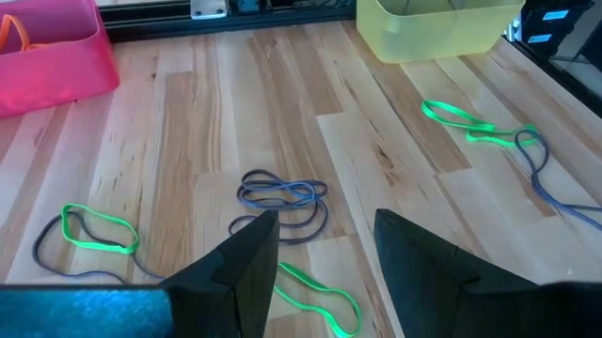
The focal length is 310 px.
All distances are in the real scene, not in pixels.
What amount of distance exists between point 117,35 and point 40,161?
216mm

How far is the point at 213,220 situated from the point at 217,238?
18mm

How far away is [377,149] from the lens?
1.004 ft

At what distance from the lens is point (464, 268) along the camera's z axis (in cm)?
6.4

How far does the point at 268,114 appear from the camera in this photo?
336 millimetres

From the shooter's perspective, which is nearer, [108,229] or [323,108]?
[108,229]

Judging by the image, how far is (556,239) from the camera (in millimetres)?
248

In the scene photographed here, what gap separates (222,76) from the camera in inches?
14.84

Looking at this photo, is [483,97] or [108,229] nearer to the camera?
[108,229]

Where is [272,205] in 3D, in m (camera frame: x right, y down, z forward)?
(-0.027, 0.029, 0.264)

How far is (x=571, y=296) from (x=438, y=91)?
1.213 feet

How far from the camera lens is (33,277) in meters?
0.222

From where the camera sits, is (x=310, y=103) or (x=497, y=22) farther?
(x=497, y=22)

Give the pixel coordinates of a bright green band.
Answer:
(320,299)

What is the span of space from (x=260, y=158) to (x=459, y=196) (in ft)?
0.615

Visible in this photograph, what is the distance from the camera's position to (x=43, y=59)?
0.974 ft

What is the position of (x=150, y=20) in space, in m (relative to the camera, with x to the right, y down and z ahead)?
(-0.214, -0.213, 0.424)

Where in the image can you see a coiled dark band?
(281, 195)

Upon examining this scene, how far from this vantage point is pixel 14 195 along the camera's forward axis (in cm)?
26.5
